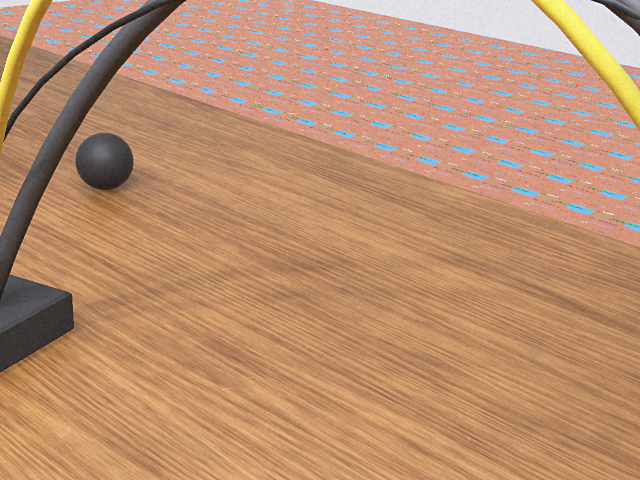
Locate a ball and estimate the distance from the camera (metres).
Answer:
[104, 161], 0.874 metres

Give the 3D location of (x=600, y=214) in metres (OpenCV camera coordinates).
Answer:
(0.842, -0.077, 3.042)

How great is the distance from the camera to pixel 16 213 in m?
0.603

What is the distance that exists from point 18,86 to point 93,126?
197 millimetres

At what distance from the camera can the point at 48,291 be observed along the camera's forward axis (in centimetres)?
64.7

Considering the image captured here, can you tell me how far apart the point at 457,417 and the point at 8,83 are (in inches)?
12.02

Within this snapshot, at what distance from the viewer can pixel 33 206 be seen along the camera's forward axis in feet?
1.980

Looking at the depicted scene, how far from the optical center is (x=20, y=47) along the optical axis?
49.5cm

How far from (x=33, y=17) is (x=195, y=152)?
0.532 m

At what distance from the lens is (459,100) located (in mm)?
4225

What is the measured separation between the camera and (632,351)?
26.11 inches

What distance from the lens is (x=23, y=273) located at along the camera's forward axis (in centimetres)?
73.7

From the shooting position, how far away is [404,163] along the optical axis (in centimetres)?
342.0

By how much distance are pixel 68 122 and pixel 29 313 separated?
4.86 inches

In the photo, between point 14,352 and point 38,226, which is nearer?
point 14,352

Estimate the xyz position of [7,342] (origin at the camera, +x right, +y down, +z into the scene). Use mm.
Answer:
(-186, 61, 604)

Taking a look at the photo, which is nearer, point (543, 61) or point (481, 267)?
point (481, 267)

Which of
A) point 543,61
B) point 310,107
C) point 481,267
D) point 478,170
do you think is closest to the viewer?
point 481,267
